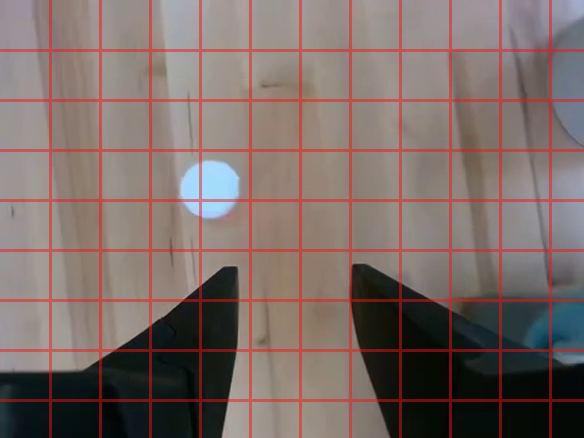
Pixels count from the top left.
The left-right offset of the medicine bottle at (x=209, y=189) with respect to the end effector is 35 millimetres left.
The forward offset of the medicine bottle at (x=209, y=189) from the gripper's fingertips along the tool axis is 76 millimetres.
